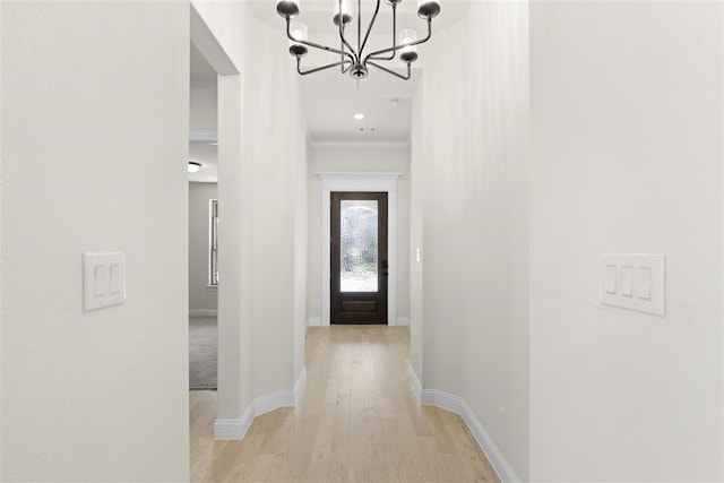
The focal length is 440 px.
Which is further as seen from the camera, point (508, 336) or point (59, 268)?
point (508, 336)

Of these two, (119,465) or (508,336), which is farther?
(508,336)

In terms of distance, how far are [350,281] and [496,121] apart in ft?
14.8

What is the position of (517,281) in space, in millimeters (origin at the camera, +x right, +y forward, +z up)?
(733, 2068, -187)

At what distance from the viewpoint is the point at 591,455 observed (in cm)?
106

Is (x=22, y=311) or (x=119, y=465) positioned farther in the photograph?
(x=119, y=465)

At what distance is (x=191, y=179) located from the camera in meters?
7.66

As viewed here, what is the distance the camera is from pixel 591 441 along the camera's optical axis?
1.06 meters

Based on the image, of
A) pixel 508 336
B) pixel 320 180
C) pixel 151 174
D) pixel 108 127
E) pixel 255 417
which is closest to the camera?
pixel 108 127

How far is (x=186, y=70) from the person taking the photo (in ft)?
5.00

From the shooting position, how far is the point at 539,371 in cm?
131

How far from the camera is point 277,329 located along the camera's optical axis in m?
3.17

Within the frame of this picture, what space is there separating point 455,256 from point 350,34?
1825 millimetres

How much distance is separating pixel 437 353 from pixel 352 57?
2117 millimetres

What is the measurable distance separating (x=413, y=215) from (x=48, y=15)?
9.90 ft

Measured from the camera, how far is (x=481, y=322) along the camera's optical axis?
2.61 m

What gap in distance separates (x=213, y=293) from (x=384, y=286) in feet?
10.8

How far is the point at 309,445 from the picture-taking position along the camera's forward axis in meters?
2.60

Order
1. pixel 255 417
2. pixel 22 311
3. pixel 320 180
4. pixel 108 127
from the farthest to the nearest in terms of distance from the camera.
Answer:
pixel 320 180 → pixel 255 417 → pixel 108 127 → pixel 22 311

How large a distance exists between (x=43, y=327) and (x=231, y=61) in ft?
6.90

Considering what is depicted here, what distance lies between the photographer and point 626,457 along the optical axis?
3.06ft

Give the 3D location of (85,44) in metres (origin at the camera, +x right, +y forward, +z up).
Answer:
(-0.61, 0.97, 0.43)

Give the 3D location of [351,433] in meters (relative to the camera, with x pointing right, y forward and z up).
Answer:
(-0.07, 2.75, -1.20)
